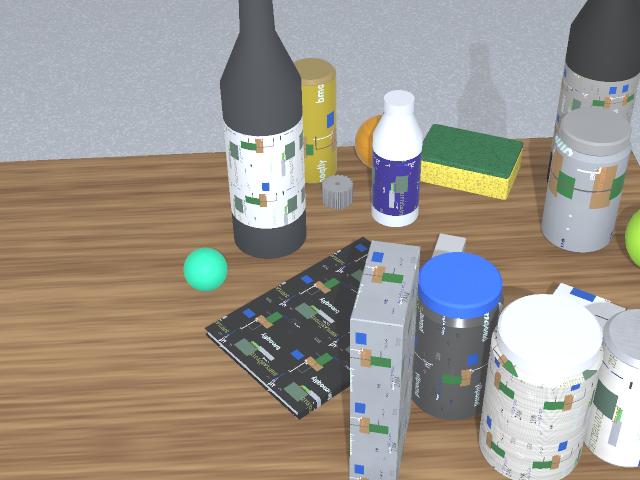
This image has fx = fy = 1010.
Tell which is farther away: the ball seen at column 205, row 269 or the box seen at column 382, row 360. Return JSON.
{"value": "ball"}

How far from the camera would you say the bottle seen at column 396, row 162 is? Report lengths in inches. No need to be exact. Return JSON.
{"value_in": 40}

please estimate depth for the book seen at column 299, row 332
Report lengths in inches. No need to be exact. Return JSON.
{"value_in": 37}

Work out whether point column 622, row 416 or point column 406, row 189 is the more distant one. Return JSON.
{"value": "point column 406, row 189"}

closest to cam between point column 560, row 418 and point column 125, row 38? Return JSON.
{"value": "point column 560, row 418"}

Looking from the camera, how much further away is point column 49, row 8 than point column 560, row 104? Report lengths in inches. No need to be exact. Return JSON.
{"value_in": 92}

